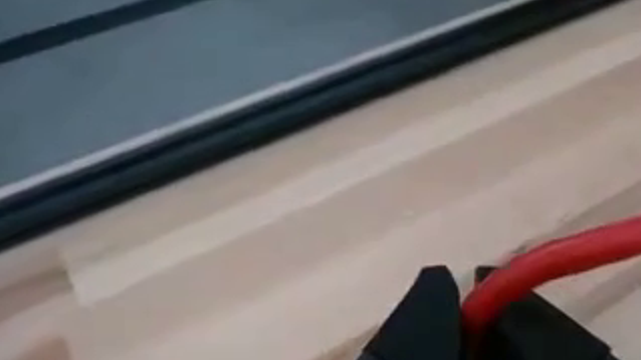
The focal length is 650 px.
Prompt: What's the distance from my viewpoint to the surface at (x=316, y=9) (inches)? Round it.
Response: About 68 in from the camera.

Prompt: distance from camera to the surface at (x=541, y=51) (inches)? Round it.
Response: Looks like 19 in.

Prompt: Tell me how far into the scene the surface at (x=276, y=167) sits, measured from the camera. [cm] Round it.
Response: Somewhere near 42 cm.

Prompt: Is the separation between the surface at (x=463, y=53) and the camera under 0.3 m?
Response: no

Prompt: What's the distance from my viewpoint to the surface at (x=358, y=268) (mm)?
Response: The surface at (x=358, y=268) sits about 379 mm away.

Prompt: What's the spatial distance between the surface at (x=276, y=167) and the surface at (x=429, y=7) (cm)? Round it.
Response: About 146 cm.

